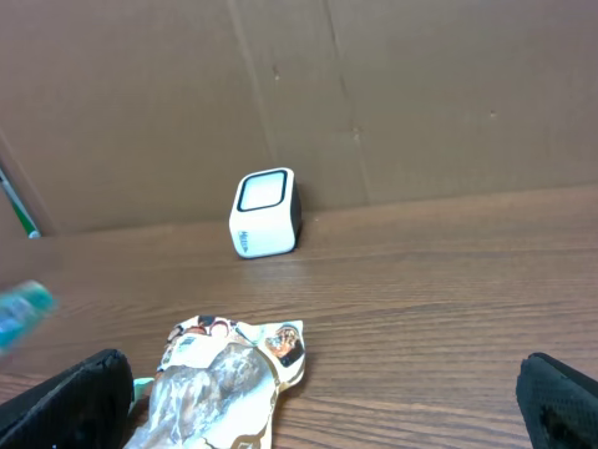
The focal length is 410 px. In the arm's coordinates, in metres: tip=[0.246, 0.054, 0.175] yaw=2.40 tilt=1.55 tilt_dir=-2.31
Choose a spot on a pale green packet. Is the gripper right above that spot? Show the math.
Pale green packet: at (11, 312)
Going straight down, the gripper lands: below the picture
Offset right in the picture ≈ -0.256 m
Offset up in the picture ≈ 0.168 m
Picture right, in the arm's axes = (cos(yaw), sin(yaw)) = (cos(2.40), sin(2.40)) = (-0.737, 0.675)
Picture up, in the arm's axes = (-sin(yaw), cos(yaw)) = (-0.675, -0.737)
Move = offset right × picture right + offset up × picture up = -0.256 × (-0.737, 0.675) + 0.168 × (-0.675, -0.737) = (0.075, -0.297) m
Goal = tip + move = (0.246, 0.054) + (0.075, -0.297) = (0.321, -0.243) m
Distance to move = √(0.075² + (-0.297)²) = 0.306 m
Lined up (within 0.02 m)? 0.306 ≥ 0.02, so no
